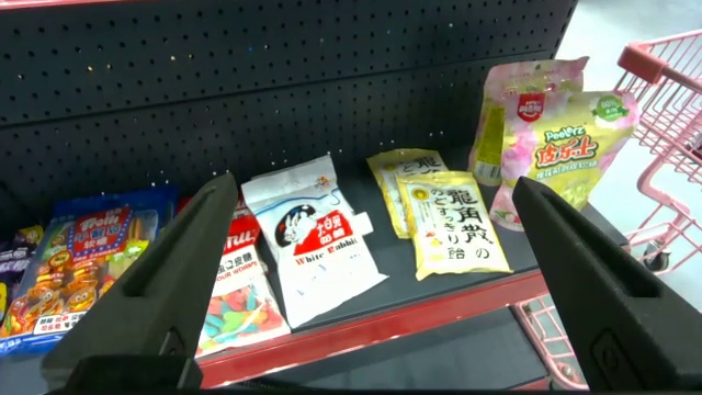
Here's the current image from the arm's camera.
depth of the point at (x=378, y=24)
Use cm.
It's roughly 50.7cm from the lens.
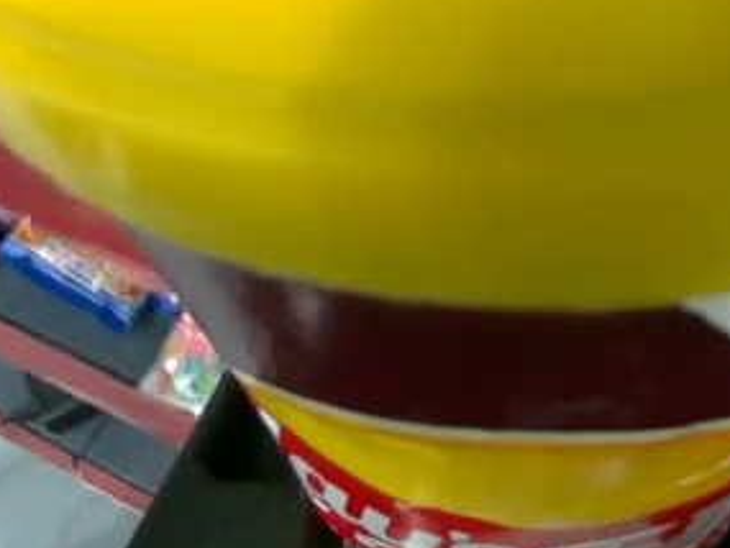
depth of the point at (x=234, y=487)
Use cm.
It's roughly 8.7cm from the lens.
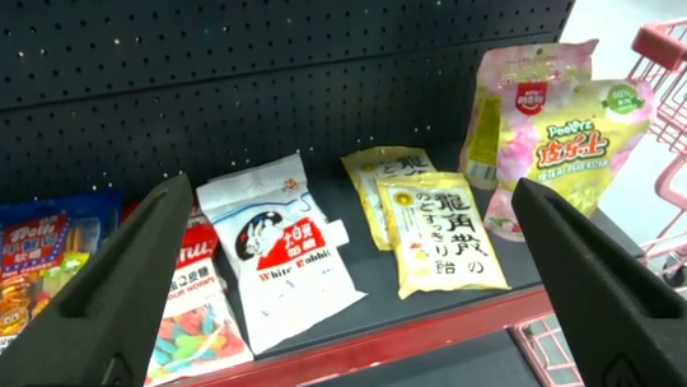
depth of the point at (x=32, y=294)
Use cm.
It's roughly 43.7cm from the lens.
